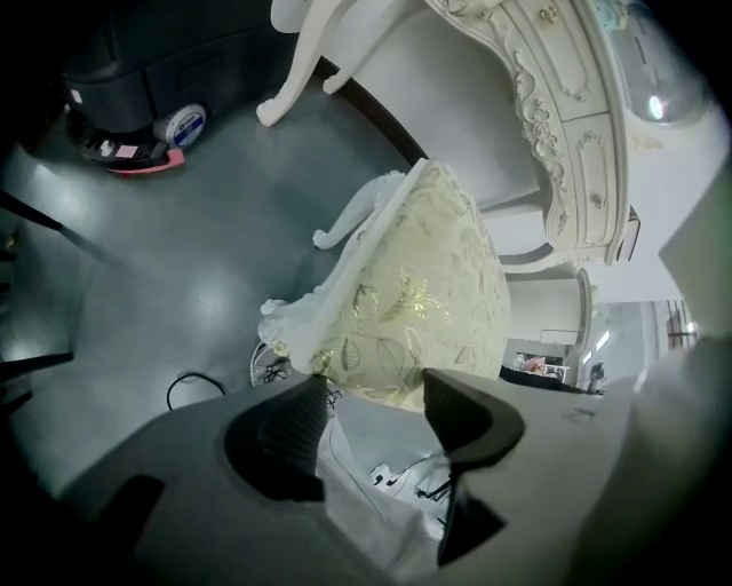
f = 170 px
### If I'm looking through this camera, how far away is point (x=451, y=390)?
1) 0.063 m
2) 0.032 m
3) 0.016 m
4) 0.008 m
1)

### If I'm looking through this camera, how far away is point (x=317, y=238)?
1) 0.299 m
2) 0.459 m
2)

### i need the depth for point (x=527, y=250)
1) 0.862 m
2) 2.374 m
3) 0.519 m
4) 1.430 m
1)

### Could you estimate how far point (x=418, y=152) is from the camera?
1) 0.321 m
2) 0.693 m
2)

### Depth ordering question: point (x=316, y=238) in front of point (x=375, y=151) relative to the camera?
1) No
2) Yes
2)

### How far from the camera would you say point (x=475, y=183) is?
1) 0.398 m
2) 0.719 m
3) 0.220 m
2)

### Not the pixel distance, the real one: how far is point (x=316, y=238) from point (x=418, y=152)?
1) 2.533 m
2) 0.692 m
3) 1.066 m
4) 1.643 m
2)

